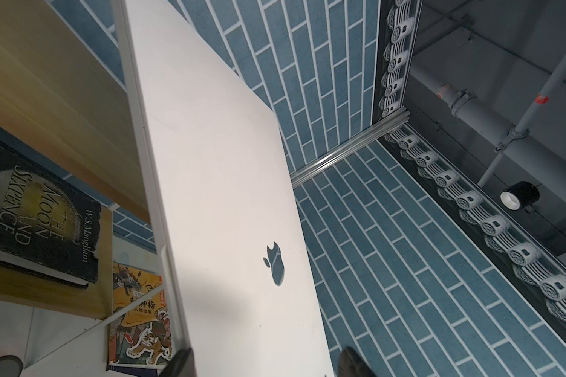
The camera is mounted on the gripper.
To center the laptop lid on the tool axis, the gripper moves 0.027 meters to the left and 0.028 meters up.
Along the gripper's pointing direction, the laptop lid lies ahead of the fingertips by 0.071 meters.
